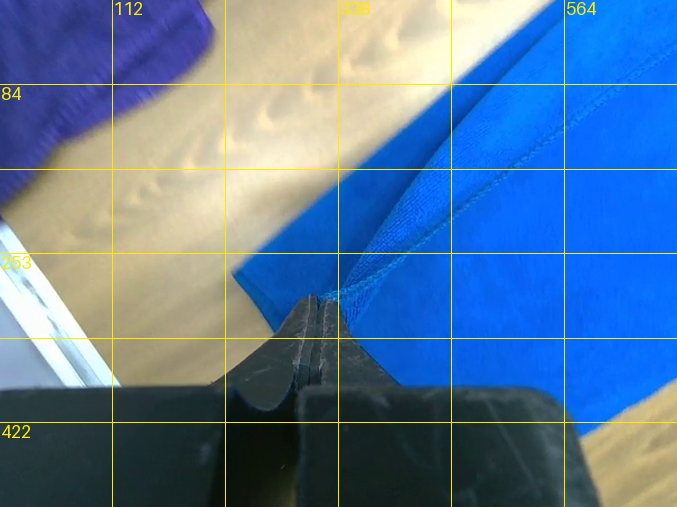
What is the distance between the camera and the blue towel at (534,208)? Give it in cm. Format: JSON {"result_cm": 24}
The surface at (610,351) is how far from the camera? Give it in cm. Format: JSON {"result_cm": 25}
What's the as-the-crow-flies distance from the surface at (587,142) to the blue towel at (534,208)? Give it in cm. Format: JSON {"result_cm": 4}
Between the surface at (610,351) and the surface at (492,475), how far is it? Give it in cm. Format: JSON {"result_cm": 27}
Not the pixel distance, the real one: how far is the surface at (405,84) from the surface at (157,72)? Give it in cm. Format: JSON {"result_cm": 12}
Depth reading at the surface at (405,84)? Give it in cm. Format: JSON {"result_cm": 23}
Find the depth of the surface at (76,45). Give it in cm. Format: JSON {"result_cm": 20}
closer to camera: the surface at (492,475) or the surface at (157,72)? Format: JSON {"result": "surface at (492,475)"}
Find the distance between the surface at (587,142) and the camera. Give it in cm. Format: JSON {"result_cm": 23}
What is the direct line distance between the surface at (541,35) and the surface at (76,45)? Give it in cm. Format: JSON {"result_cm": 23}
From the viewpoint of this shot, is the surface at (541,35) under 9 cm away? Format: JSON {"result": false}
